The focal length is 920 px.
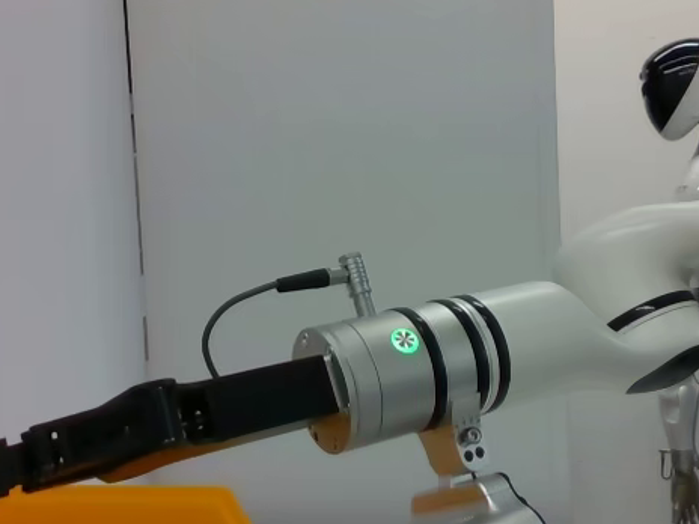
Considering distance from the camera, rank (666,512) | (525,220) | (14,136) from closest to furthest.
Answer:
(14,136)
(525,220)
(666,512)

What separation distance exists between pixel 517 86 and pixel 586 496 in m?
1.961

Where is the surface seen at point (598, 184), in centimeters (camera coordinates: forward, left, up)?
(253.6, -67.9, 21.1)

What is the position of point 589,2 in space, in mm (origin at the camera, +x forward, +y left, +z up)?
(2514, -641, 694)

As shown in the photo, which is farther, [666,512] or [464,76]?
[666,512]

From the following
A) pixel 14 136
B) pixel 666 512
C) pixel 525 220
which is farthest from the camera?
pixel 666 512

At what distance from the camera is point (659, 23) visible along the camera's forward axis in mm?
2493

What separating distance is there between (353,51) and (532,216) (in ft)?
0.721

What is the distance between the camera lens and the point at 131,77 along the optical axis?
888 mm

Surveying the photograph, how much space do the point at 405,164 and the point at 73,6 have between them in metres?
0.316

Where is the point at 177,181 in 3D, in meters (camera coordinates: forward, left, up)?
(0.882, 0.166, 0.077)

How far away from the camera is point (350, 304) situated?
0.850 m

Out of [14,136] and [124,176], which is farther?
[124,176]

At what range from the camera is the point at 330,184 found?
0.850 meters

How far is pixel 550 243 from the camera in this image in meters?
0.809

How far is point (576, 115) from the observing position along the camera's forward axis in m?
2.541

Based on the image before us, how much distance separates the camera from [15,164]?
2.257ft

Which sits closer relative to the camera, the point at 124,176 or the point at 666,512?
the point at 124,176

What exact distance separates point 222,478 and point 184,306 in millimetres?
170

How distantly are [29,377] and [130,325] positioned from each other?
181 mm

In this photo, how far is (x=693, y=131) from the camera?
243.2cm

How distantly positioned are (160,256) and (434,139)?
0.286 metres

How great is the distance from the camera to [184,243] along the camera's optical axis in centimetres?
88.2
